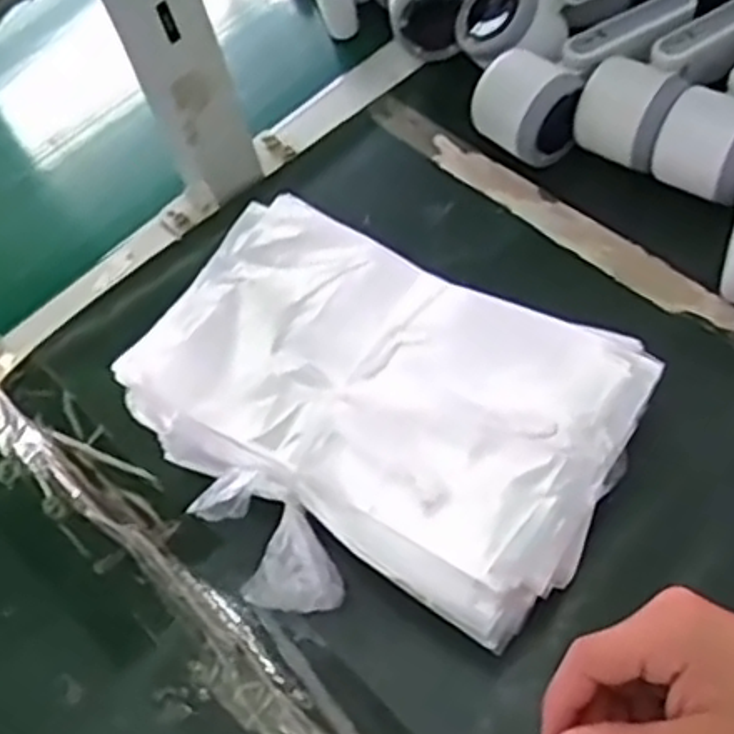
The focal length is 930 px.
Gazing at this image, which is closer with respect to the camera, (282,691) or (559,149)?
(282,691)

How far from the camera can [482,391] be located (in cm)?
44.0

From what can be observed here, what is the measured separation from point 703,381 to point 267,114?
0.510 metres

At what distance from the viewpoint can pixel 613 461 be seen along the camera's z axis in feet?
1.461

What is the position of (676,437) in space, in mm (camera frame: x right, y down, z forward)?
(183, 42, 542)

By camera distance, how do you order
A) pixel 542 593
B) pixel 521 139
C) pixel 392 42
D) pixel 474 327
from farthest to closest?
1. pixel 392 42
2. pixel 521 139
3. pixel 474 327
4. pixel 542 593

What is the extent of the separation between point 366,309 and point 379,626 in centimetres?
16.1

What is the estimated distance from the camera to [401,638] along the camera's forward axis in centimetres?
44.8

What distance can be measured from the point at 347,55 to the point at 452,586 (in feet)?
1.527

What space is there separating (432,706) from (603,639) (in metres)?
0.100

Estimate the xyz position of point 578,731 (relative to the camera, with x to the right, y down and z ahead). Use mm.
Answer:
(83, 144, 362)

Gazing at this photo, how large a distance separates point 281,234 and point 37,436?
0.180 m

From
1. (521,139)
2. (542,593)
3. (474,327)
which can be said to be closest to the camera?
(542,593)

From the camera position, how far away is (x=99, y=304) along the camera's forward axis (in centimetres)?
57.1

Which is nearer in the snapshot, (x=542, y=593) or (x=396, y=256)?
(x=542, y=593)

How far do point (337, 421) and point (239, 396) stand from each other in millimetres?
55

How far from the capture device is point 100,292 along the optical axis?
1.948ft

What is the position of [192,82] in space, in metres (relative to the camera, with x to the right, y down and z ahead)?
(-0.098, -0.161, 0.534)

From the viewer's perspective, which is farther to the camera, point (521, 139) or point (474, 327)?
point (521, 139)

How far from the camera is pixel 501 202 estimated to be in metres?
0.597

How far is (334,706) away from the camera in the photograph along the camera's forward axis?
43.3 centimetres

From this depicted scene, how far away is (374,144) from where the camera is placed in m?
0.637

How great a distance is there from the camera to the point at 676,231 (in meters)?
0.551
